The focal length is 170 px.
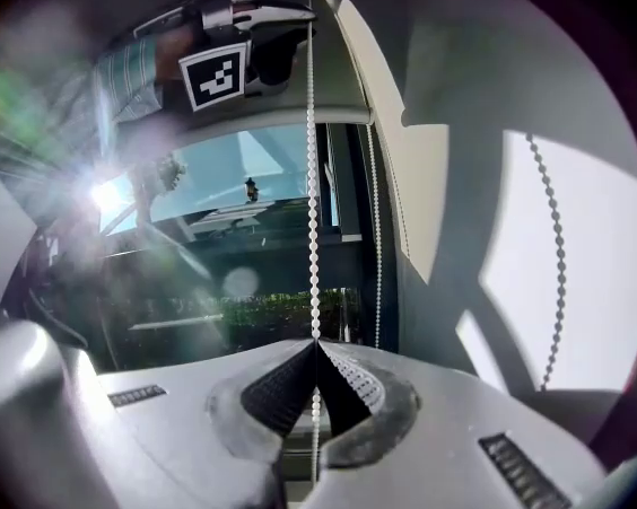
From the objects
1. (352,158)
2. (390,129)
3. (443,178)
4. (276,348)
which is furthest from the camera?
(352,158)

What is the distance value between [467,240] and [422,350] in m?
0.142

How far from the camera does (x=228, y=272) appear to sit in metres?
0.270

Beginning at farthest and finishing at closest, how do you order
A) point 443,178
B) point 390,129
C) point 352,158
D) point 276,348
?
1. point 352,158
2. point 390,129
3. point 443,178
4. point 276,348

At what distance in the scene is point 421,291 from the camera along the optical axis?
0.585 ft

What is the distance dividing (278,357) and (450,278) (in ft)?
0.502

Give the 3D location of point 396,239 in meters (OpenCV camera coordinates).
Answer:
(0.112, -0.021, 0.231)

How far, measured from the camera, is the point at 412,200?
7.07 inches

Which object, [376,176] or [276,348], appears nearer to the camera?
[276,348]

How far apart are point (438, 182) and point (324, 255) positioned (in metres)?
0.186

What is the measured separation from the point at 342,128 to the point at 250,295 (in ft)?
1.105

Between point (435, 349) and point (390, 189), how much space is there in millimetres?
216

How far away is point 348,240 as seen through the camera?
10.33 inches

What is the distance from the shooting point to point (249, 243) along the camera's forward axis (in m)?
0.270

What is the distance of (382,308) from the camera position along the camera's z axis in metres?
0.240

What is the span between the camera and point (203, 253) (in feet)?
0.875

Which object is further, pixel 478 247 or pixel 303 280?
pixel 303 280

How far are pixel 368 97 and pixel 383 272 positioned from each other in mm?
307

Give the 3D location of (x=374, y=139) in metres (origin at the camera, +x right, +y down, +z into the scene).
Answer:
(0.090, -0.186, 0.237)

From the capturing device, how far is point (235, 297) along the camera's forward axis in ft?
0.904

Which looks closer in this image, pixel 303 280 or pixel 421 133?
pixel 421 133

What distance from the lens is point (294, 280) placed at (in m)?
0.273

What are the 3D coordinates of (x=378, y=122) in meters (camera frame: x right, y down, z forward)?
(0.097, -0.212, 0.223)
